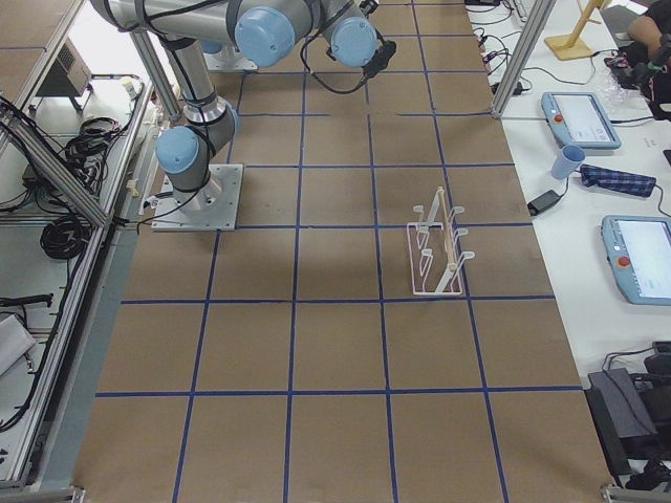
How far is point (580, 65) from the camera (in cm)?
167.5
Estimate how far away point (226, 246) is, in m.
1.150
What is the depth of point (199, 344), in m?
1.006
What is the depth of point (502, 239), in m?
1.153
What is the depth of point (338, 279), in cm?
109.5
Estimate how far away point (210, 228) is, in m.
1.180
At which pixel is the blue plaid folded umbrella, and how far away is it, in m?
(591, 175), 1.329 m
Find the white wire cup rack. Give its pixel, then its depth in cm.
(435, 262), 111.6 cm
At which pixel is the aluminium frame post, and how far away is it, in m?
(534, 28), 1.125 m
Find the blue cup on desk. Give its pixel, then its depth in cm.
(571, 156), 130.9 cm
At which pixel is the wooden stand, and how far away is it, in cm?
(569, 46), 170.7 cm
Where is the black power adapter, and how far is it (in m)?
(538, 204), 1.282 m
